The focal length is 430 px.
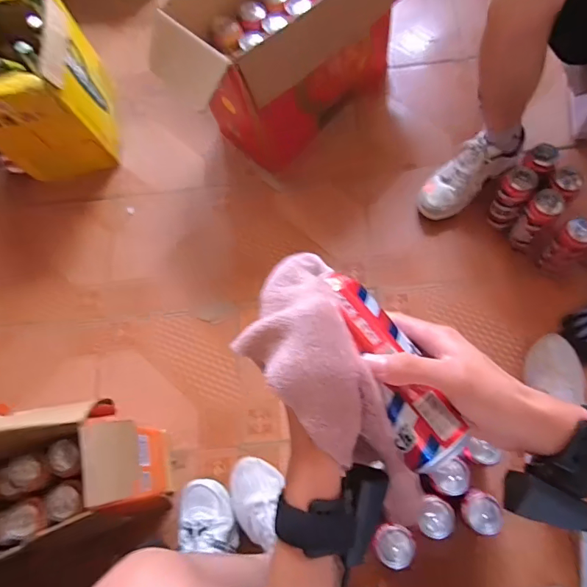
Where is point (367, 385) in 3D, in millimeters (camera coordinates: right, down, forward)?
(54, 64, 295)

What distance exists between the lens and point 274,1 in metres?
0.961

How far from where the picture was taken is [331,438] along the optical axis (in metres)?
0.287

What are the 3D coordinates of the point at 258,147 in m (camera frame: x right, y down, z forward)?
(-0.068, -0.327, 1.009)

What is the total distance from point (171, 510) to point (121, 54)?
115.5 centimetres

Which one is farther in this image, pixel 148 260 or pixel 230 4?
pixel 148 260

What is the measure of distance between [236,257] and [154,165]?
1.153 ft

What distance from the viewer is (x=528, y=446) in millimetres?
288

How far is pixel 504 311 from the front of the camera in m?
0.874

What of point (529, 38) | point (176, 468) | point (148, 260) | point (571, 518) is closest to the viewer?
point (571, 518)

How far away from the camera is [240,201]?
104.5 centimetres

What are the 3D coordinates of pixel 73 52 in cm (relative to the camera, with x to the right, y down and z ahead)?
(-47.2, -52.9, 105.0)

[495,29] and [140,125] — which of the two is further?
[140,125]

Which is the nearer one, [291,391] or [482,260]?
[291,391]

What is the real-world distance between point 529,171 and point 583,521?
27.62 inches

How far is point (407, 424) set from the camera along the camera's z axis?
0.305 m

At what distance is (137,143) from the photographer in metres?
1.157

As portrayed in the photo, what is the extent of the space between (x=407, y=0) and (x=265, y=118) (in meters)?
0.709

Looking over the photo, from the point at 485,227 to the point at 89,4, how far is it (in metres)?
1.282

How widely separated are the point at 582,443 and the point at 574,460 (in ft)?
0.042

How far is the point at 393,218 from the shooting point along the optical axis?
0.992m

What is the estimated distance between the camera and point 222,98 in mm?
934

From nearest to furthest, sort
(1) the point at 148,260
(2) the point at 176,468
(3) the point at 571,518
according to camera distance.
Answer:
(3) the point at 571,518
(2) the point at 176,468
(1) the point at 148,260
